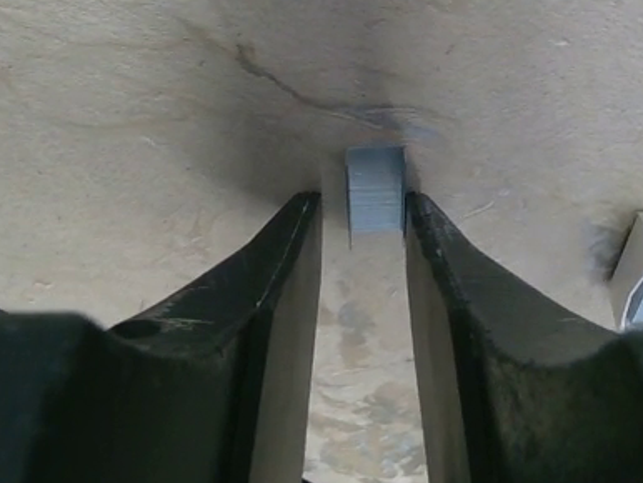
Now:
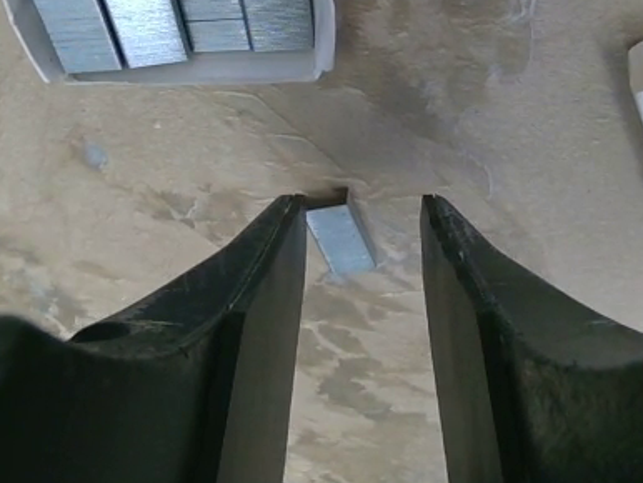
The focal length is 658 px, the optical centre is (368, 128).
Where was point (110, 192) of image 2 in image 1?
hidden
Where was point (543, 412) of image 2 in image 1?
on the gripper
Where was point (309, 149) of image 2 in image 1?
out of view
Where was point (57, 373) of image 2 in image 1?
on the gripper
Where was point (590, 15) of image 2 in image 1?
out of view
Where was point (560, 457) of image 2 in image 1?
on the gripper
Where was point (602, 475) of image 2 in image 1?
on the gripper
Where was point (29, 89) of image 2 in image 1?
hidden
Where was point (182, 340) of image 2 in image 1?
on the gripper
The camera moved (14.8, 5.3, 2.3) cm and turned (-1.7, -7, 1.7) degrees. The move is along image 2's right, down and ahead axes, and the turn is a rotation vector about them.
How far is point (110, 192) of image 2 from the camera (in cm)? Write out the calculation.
In image 1: hidden, so can't triangulate
Depth ≈ 17.3 cm
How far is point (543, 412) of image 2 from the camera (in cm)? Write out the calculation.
In image 1: it moves with the camera, so can't triangulate
Depth ≈ 5.1 cm
